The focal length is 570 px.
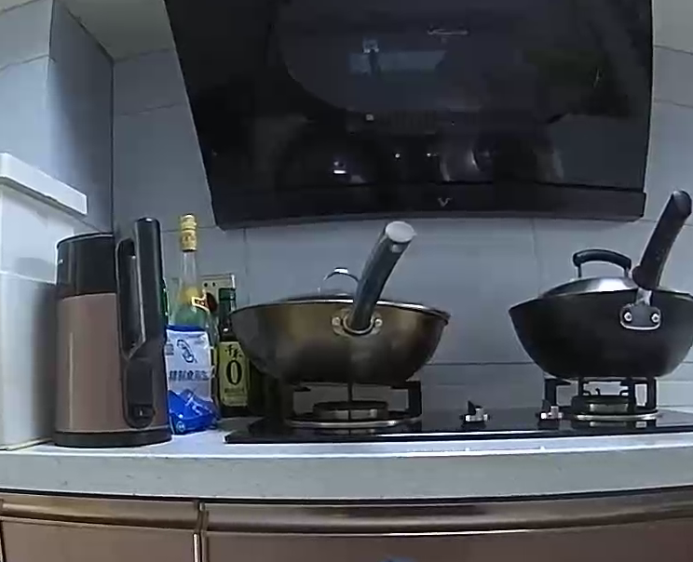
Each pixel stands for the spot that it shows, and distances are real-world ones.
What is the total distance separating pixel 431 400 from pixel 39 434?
737 millimetres

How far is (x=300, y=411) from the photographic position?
2.990ft

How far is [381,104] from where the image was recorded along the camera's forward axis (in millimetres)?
843

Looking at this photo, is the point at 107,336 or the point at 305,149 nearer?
the point at 107,336

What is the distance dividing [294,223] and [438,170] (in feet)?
1.004

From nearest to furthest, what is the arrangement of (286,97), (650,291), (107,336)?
(107,336)
(650,291)
(286,97)

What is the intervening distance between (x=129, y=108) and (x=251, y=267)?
480 millimetres

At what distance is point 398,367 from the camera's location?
2.602ft

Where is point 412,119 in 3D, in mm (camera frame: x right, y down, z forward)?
(108, -246, 848)

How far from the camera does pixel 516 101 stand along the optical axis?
2.769ft

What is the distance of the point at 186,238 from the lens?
921 millimetres

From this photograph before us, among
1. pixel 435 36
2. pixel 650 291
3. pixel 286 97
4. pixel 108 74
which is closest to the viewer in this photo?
pixel 650 291

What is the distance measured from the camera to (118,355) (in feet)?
1.978

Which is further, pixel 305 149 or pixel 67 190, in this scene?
pixel 305 149

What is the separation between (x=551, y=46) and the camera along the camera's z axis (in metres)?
0.844

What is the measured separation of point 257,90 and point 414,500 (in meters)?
0.729

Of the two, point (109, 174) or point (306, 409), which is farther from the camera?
point (109, 174)

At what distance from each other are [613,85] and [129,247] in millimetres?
900

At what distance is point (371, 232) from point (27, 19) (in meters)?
0.796

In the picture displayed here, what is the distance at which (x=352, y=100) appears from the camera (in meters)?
0.843

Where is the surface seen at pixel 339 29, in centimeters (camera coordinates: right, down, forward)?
(1.1, -40.1, 85.3)

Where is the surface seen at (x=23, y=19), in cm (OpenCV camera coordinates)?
(-56.8, -55.0, 90.8)

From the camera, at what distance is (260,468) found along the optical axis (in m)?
0.527
